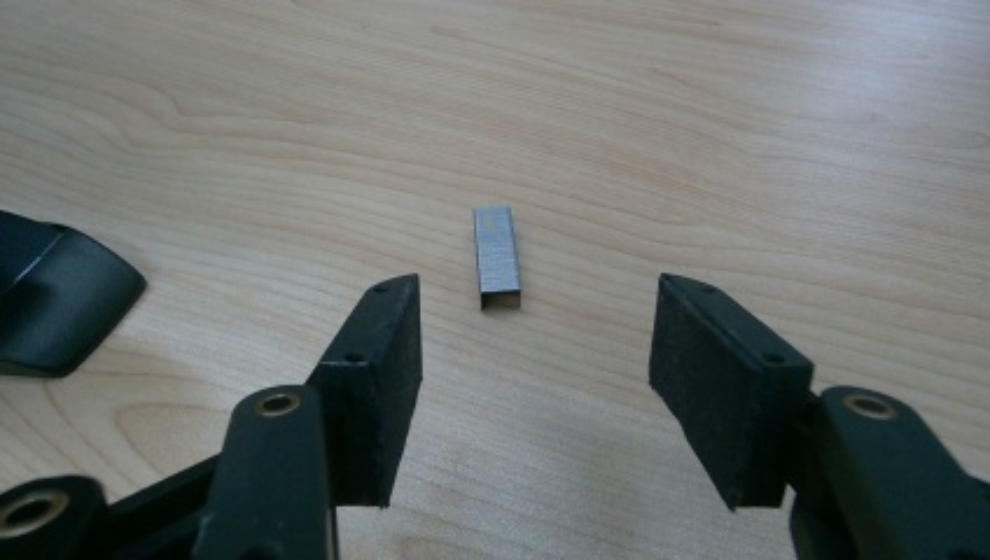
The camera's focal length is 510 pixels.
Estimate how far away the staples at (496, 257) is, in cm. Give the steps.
True size ~ 1.2 cm
Edge pixels: (478, 259), (518, 256)
Size in pixels = sqrt((518 - 478)**2 + (259 - 256)**2) = 40 px
Depth = focal length * true size / size in pixels = 510 * 1.2 / 40 = 15.3 cm
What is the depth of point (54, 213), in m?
0.189
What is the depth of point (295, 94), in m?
0.233
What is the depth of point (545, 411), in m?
0.140
